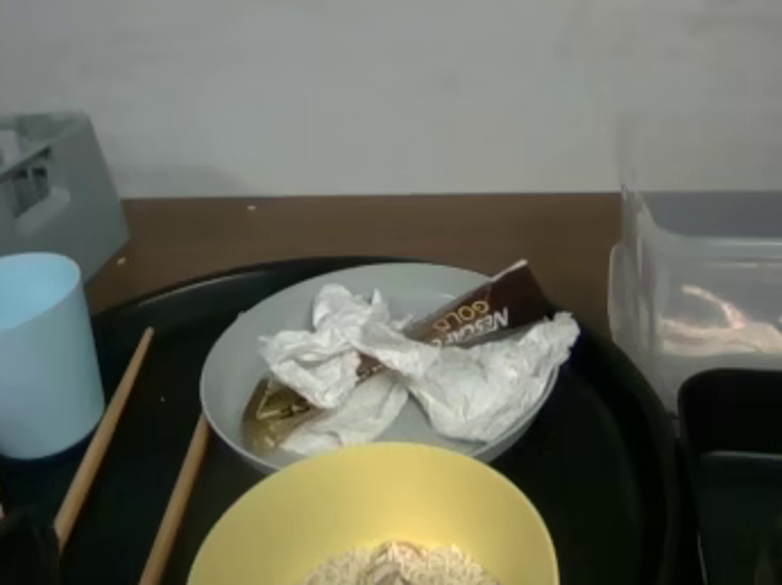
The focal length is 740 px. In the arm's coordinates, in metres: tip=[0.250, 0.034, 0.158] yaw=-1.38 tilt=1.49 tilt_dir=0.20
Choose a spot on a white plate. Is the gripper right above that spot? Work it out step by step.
White plate: pixel (418, 286)
Going straight down, the gripper lands: below the image
Offset right in the image: about -0.007 m
Offset up in the image: about 0.339 m
Image right, in the arm's axes = (cos(yaw), sin(yaw)) = (cos(-1.38), sin(-1.38)) = (0.190, -0.982)
Image up, in the arm's axes = (-sin(yaw), cos(yaw)) = (0.982, 0.190)
Move = offset right * image right + offset up * image up = -0.007 * (0.190, -0.982) + 0.339 * (0.982, 0.190) = (0.332, 0.071) m
Goal = tip + move = (0.250, 0.034) + (0.332, 0.071) = (0.582, 0.105) m
Distance to move = sqrt(0.332^2 + 0.071^2) = 0.340 m
Lined up (within 0.02 m)? 0.340 >= 0.02, so no
